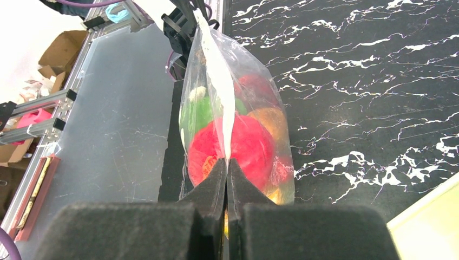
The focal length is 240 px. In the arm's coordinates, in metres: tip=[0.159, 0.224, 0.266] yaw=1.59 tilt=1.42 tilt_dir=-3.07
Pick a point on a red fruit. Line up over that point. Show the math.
Red fruit: at (252, 142)
Spot straight below the gripper: (280, 224)
Error right in the image: about 0.018 m (measured parallel to the ground, though from here the point appears left of the landing spot)
Error up in the image: about 0.020 m
Image right, in the arm's axes = (cos(yaw), sin(yaw)) = (cos(1.59), sin(1.59)) = (-0.019, 1.000)
Image up, in the arm's axes = (-sin(yaw), cos(yaw)) = (-1.000, -0.019)
Move = error right * image right + error up * image up = 0.018 * (-0.019, 1.000) + 0.020 * (-1.000, -0.019) = (-0.020, 0.018) m
New position = tip + move = (0.159, 0.224) + (-0.020, 0.018) = (0.139, 0.242) m
Length of the move = sqrt((-0.020)^2 + 0.018^2) = 0.027 m
Lined up to begin with (within 0.02 m)? 0.027 >= 0.02, so no
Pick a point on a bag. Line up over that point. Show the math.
Bag: at (254, 120)
Spot straight below the gripper: (280, 224)
Error right in the image: about 0.021 m (measured parallel to the ground, though from here the point appears left of the landing spot)
Error up in the image: about 0.041 m
Image right, in the arm's axes = (cos(yaw), sin(yaw)) = (cos(1.59), sin(1.59)) = (-0.019, 1.000)
Image up, in the arm's axes = (-sin(yaw), cos(yaw)) = (-1.000, -0.019)
Move = error right * image right + error up * image up = 0.021 * (-0.019, 1.000) + 0.041 * (-1.000, -0.019) = (-0.041, 0.020) m
New position = tip + move = (0.159, 0.224) + (-0.041, 0.020) = (0.118, 0.244) m
Length of the move = sqrt((-0.041)^2 + 0.020^2) = 0.046 m
Lined up to begin with (within 0.02 m)? 0.046 >= 0.02, so no
